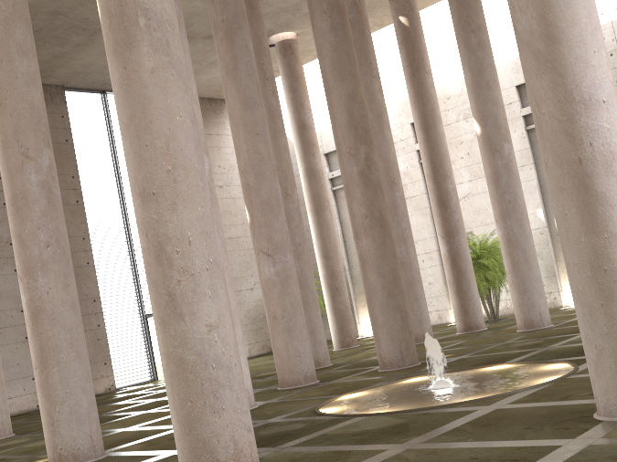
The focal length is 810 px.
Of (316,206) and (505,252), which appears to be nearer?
(505,252)

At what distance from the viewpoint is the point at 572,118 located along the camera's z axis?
7.87m

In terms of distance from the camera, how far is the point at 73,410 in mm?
11212

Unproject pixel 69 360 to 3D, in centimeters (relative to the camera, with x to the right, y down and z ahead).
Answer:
(-339, 184, 1131)

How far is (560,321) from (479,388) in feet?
32.9

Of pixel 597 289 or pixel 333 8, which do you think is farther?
pixel 333 8

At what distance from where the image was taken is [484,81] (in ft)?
66.6

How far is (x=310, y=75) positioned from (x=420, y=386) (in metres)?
22.1

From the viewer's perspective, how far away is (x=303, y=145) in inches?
1042

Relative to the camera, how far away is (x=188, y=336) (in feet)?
25.7

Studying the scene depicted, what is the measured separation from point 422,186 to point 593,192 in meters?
21.8

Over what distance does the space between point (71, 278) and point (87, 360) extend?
121cm

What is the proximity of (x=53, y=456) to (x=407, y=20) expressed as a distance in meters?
16.8

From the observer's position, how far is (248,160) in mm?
16858

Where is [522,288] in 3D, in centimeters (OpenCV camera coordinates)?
(515, 139, 1987)

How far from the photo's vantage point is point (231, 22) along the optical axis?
17104mm

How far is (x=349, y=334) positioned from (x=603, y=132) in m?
18.7

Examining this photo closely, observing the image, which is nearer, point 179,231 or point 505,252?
point 179,231

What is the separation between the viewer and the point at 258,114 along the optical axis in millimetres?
16997

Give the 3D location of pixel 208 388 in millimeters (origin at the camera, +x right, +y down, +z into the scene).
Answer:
(-969, 1533, 7808)

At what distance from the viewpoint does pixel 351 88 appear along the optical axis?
16785mm

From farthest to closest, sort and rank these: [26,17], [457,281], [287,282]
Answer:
[457,281] → [287,282] → [26,17]

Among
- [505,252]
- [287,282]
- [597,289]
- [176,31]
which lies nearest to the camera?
[597,289]
